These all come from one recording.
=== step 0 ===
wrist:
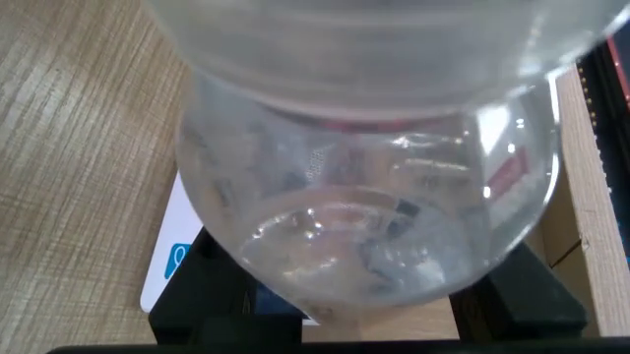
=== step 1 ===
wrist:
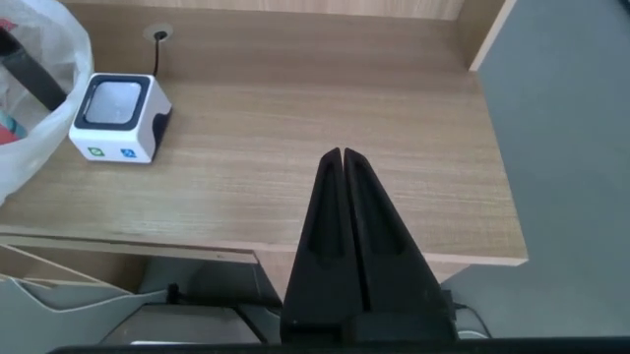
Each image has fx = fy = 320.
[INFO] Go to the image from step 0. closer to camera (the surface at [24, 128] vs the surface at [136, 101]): the surface at [24, 128]
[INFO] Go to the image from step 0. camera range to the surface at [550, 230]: 295 millimetres
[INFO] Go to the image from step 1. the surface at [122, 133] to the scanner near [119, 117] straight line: 27 millimetres
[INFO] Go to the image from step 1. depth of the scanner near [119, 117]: 420 millimetres
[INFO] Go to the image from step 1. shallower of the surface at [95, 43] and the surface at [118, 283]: the surface at [95, 43]
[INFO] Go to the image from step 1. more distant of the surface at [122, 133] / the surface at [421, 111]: the surface at [421, 111]
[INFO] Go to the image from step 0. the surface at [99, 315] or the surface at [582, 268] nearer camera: the surface at [99, 315]
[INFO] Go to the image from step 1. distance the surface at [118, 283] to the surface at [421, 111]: 976 millimetres
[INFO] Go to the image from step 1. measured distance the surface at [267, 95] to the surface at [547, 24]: 2104 millimetres
